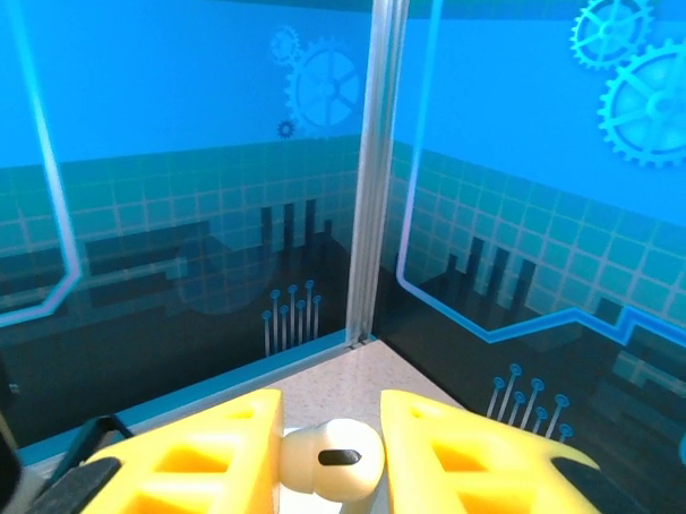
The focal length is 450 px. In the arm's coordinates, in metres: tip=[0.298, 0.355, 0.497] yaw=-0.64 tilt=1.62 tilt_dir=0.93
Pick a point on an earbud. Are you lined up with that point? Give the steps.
Earbud: at (332, 460)
Where the gripper would land if it went straight down: (331, 411)
Gap right in the picture ≈ 0.000 m
Gap up in the picture ≈ -0.009 m
Picture right, in the arm's axes = (cos(yaw), sin(yaw)) = (cos(-0.64), sin(-0.64)) = (0.802, -0.597)
Picture up, in the arm's axes = (-sin(yaw), cos(yaw)) = (0.597, 0.802)
Move = gap right × picture right + gap up × picture up = 0.000 × (0.802, -0.597) + (-0.009) × (0.597, 0.802) = (-0.005, -0.007) m
Goal = tip + move = (0.298, 0.355) + (-0.005, -0.007) = (0.293, 0.348) m
Length of the move = √((-0.005)² + (-0.007)²) = 0.009 m
Lined up (within 0.02 m)? 0.009 < 0.02, so yes
